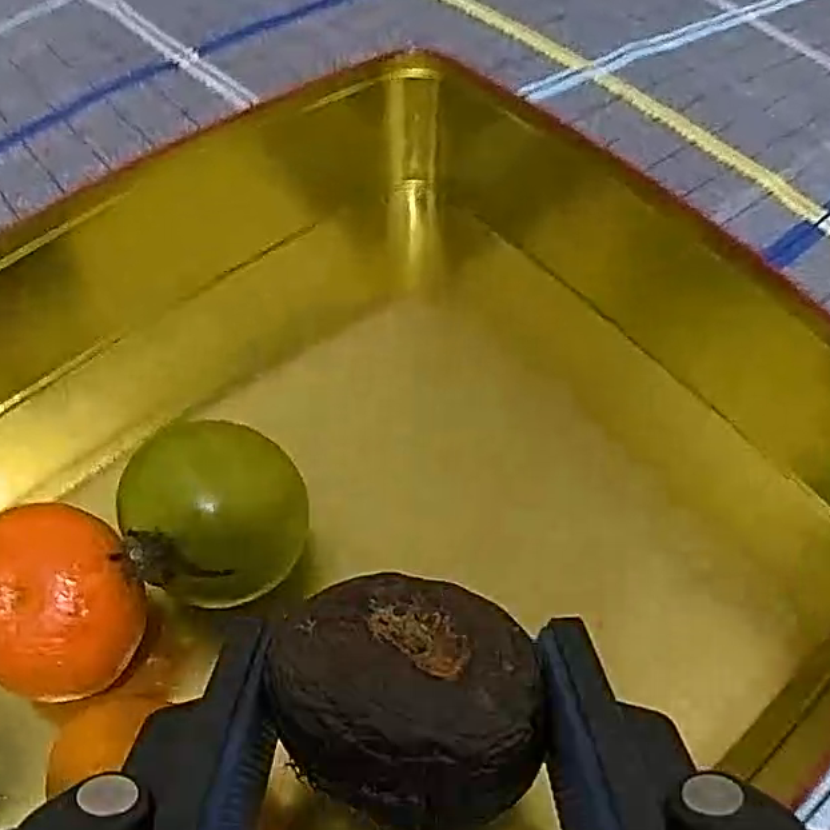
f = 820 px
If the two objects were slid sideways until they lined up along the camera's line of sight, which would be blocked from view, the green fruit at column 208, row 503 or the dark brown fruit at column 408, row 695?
the green fruit
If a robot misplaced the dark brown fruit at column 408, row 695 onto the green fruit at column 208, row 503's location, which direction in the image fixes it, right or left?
right
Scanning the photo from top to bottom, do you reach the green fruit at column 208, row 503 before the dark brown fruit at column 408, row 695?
yes
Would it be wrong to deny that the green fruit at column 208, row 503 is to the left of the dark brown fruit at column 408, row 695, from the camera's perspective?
yes
